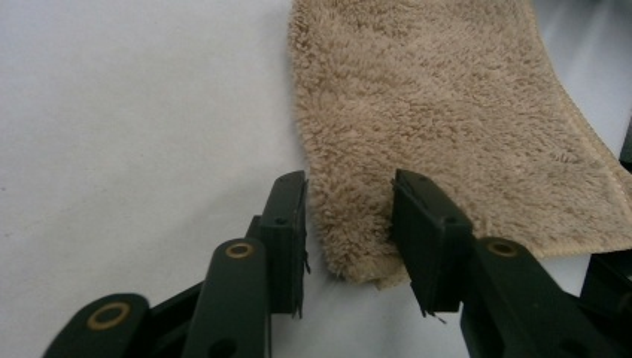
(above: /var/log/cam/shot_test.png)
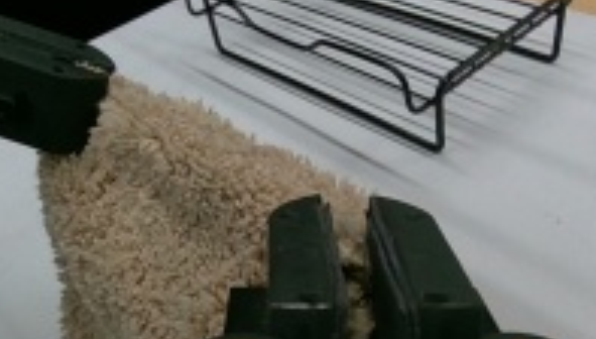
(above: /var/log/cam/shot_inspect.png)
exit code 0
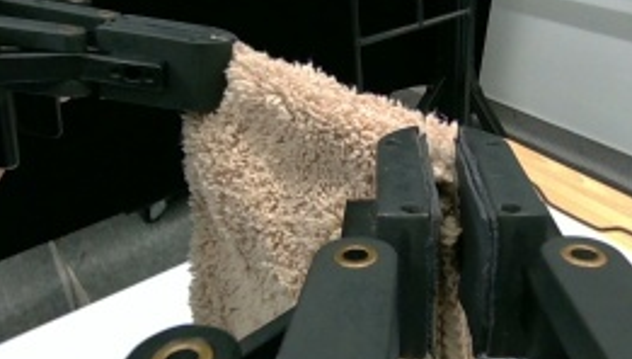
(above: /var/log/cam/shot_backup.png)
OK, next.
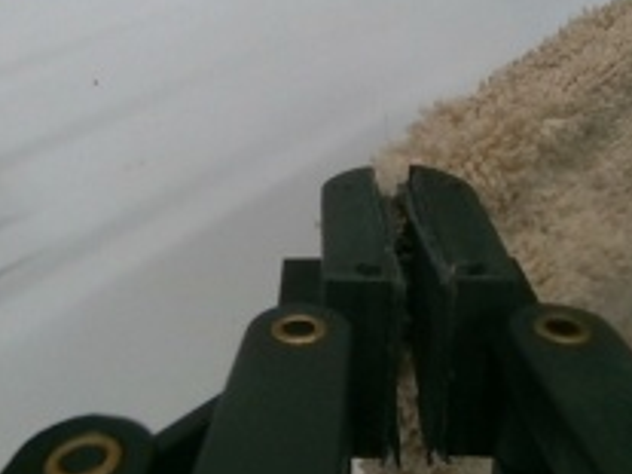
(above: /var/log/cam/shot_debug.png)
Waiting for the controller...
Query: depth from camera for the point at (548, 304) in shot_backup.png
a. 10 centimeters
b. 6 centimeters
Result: b. 6 centimeters
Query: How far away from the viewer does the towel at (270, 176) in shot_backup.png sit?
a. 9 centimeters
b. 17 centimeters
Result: b. 17 centimeters
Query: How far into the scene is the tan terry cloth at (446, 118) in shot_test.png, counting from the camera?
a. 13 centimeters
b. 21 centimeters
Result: a. 13 centimeters
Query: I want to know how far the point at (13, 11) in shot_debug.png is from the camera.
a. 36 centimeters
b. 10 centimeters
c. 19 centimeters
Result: a. 36 centimeters
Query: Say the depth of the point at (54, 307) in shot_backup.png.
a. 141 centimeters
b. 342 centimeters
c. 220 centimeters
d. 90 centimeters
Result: a. 141 centimeters
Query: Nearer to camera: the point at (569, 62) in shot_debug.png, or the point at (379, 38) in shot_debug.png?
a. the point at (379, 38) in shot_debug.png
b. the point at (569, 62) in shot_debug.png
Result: b. the point at (569, 62) in shot_debug.png
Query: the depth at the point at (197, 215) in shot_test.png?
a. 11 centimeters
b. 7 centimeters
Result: a. 11 centimeters
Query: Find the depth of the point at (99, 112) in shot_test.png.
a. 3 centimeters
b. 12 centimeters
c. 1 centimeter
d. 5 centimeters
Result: b. 12 centimeters
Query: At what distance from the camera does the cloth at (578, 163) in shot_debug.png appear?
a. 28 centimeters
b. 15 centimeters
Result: b. 15 centimeters
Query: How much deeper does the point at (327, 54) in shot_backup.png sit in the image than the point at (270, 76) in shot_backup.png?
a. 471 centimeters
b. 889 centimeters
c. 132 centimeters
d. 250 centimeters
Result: c. 132 centimeters
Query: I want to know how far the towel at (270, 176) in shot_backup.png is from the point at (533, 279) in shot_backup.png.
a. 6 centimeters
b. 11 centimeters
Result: b. 11 centimeters
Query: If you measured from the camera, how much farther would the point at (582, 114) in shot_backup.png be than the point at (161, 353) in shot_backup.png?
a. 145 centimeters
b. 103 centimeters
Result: a. 145 centimeters
